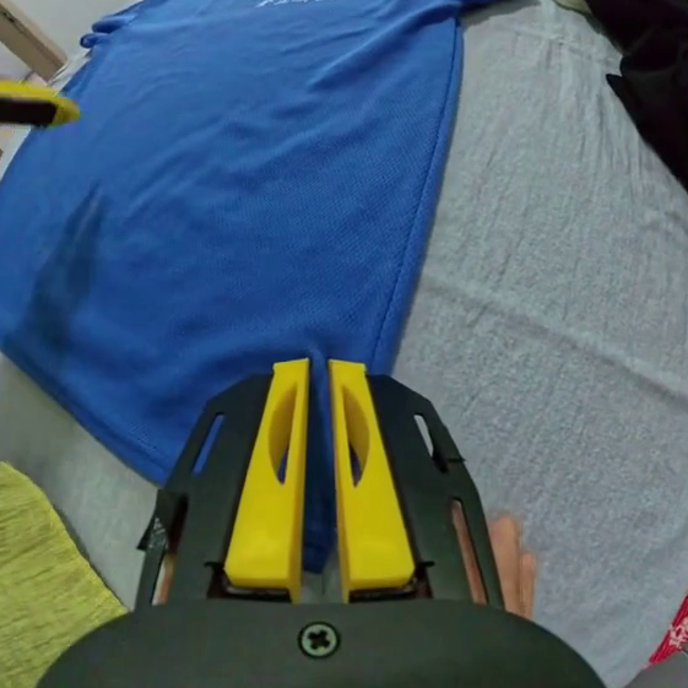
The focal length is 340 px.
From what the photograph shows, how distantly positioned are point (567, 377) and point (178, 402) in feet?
0.737

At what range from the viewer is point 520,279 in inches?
6.95

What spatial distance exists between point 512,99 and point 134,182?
313mm

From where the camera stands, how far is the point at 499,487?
0.154m

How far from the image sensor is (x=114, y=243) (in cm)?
23.4

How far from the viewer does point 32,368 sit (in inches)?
8.84

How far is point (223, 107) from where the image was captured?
250mm

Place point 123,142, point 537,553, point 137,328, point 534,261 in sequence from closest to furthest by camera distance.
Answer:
point 537,553, point 534,261, point 137,328, point 123,142

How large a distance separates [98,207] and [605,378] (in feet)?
1.325

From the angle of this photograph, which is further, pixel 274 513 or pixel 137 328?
pixel 137 328

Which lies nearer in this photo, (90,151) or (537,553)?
(537,553)

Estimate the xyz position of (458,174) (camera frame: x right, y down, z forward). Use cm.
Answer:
(7.2, -10.8, 19.8)

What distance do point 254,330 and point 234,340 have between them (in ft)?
0.044

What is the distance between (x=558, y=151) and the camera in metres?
0.191

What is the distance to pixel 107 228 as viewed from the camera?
241mm

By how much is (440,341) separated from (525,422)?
6.2 cm

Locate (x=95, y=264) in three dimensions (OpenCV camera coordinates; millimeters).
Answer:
(-204, -71, 234)

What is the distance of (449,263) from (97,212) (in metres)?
0.298

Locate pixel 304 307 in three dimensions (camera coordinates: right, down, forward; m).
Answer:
(-0.022, -0.021, 0.190)

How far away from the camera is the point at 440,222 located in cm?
19.1

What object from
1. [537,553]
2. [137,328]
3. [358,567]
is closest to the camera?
[358,567]

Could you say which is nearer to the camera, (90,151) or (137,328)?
(137,328)

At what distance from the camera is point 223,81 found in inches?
10.31
